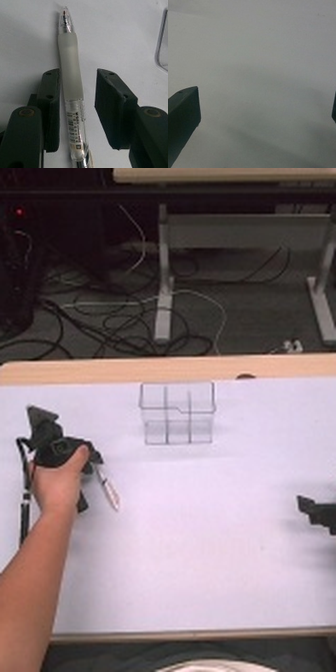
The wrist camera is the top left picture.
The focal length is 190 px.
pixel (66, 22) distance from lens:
11 centimetres.
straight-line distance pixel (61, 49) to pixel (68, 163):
7 centimetres.
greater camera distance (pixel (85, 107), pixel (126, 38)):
Pixel (126, 38).
